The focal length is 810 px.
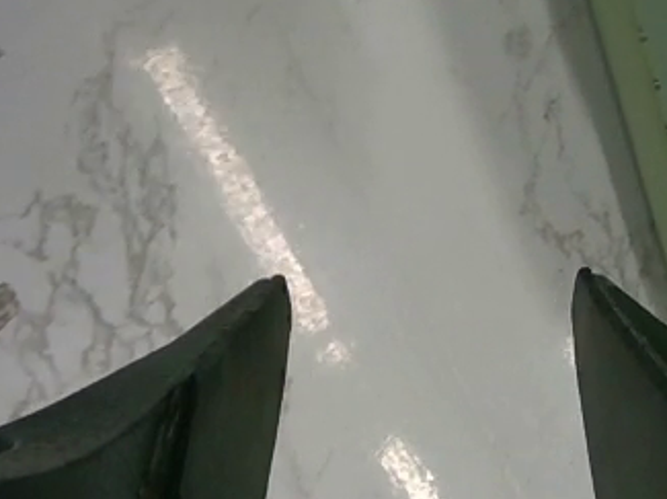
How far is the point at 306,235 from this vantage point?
0.263m

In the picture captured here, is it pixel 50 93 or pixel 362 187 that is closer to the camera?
pixel 50 93

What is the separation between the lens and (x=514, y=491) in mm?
335

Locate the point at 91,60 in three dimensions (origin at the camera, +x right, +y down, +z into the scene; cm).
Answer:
(-6.4, -5.1, 22.1)

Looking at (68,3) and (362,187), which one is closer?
(68,3)

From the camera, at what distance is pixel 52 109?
21.9 centimetres

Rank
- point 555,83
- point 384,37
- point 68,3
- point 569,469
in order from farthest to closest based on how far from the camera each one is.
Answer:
1. point 569,469
2. point 555,83
3. point 384,37
4. point 68,3

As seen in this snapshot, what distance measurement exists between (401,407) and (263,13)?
0.483 feet

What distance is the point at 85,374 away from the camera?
24.1 centimetres

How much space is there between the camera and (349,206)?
0.268 m

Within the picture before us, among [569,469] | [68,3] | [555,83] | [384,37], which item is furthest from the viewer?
[569,469]

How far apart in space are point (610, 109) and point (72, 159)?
20.4 centimetres

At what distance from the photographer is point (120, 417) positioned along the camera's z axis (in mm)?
87

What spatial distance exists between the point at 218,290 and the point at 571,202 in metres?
0.146

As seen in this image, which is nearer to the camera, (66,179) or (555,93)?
(66,179)

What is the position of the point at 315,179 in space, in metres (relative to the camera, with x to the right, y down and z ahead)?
(-0.005, -0.023, 0.259)

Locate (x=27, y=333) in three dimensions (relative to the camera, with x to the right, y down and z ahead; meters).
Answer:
(-0.082, 0.022, 0.231)

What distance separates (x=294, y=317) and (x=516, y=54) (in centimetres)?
12.3

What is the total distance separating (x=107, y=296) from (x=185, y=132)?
2.02 inches

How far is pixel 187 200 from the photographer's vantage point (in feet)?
0.794

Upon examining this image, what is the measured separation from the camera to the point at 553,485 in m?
0.346

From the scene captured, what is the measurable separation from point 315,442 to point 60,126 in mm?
133

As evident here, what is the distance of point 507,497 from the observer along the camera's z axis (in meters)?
0.334
